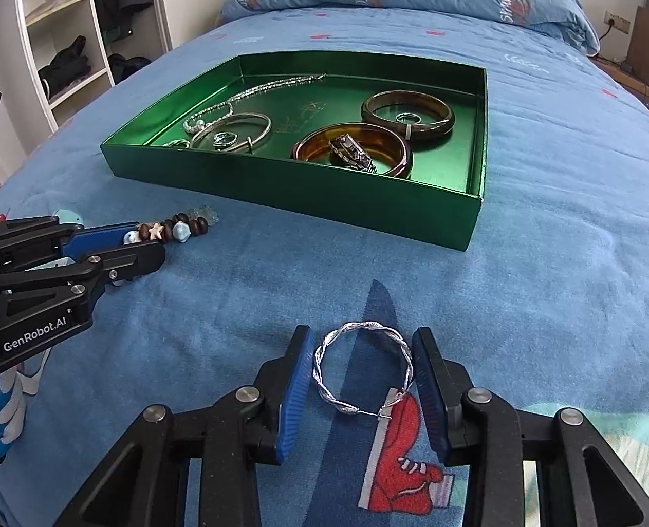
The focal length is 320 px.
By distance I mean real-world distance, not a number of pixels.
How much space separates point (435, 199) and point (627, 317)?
0.124 meters

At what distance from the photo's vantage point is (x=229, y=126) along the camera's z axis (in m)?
0.252

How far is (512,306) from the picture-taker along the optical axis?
12.3cm

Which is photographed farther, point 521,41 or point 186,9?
point 186,9

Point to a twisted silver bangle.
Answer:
(364,372)

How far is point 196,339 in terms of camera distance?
0.135m

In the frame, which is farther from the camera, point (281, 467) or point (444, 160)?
point (444, 160)

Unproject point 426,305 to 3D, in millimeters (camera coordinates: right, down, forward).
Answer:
(43, 18, 130)

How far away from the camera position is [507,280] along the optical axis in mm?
132

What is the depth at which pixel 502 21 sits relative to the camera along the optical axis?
2.473 feet

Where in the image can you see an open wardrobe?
(74, 30)

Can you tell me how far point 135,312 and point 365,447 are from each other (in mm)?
133

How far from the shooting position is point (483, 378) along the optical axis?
0.107m

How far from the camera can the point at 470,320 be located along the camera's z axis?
0.123 metres

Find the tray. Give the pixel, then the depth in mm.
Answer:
[305, 205], 167 mm

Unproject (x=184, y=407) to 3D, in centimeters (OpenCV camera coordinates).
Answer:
(-6.1, 6.1, 11.6)

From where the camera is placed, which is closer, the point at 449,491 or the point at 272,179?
the point at 449,491

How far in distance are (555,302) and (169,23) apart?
5.483 feet

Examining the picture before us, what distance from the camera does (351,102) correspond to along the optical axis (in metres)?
0.260

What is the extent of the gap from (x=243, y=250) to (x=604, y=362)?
0.616ft
